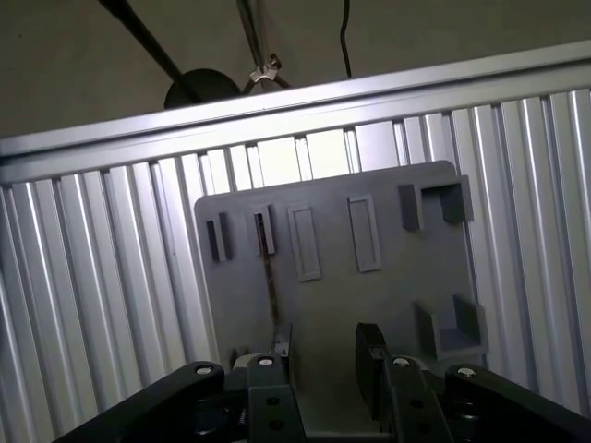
| distance the bench at pixel (93, 277) to the fixture plate at pixel (389, 295) | 0.239 m |
| distance camera to the bench at pixel (93, 277) | 0.295 m |
| camera-to-fixture plate at pixel (389, 295) distance | 0.289 m |
| point (293, 280) depth from viewpoint | 0.288 m |
| depth of point (94, 43) | 1.038 m |
